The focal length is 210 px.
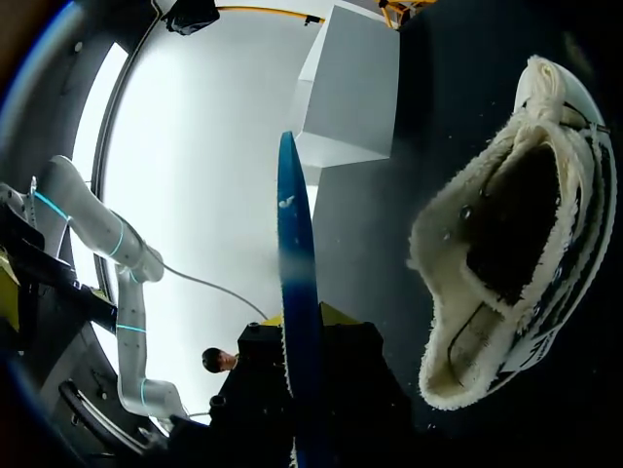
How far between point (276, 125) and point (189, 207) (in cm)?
83.2

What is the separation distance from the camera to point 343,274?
0.406m

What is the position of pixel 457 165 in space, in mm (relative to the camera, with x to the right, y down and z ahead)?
(150, -69, 167)

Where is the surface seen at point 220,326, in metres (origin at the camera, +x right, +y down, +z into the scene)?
(-0.716, 0.732, 1.363)

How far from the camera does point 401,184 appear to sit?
0.855ft

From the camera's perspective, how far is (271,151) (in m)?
1.321

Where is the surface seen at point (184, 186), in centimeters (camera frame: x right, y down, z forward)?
(-88.2, -30.9, 119.6)

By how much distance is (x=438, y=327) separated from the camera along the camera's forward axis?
0.112m

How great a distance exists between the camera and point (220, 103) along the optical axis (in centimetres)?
113.5

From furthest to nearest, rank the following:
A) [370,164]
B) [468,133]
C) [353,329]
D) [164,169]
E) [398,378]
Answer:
[164,169] → [370,164] → [398,378] → [468,133] → [353,329]

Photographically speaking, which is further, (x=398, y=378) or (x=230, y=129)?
(x=230, y=129)

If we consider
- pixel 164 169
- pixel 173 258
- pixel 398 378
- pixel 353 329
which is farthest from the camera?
pixel 173 258

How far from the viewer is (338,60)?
233 millimetres

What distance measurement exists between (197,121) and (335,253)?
135.3 cm

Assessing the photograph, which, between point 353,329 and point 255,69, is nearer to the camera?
point 353,329

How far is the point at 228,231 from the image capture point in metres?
1.338

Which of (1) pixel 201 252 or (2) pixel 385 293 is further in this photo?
(1) pixel 201 252

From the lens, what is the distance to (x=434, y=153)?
0.199 m

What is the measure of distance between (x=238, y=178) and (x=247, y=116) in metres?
0.450

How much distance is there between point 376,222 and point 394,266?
0.280 ft

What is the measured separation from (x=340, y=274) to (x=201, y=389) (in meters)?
2.098

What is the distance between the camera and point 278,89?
1.217 m

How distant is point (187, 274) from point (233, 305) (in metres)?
0.414
